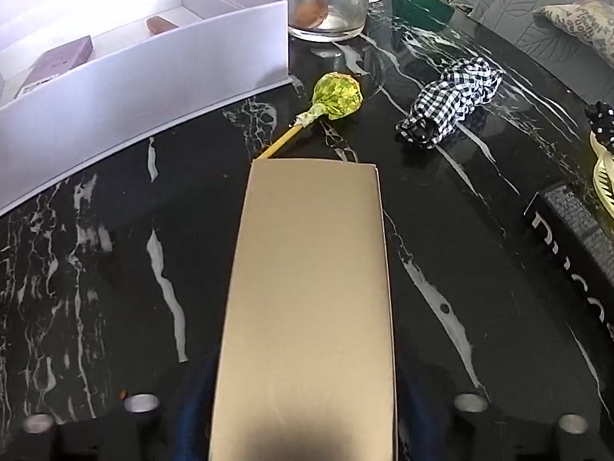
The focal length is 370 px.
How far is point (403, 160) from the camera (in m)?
0.18
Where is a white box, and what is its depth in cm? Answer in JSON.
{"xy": [0, 149], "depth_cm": 13.9}
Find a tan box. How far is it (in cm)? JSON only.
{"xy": [305, 397], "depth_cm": 8.3}
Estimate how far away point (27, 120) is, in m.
0.14
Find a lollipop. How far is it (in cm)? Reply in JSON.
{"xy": [338, 95], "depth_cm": 18.6}
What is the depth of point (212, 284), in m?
0.14
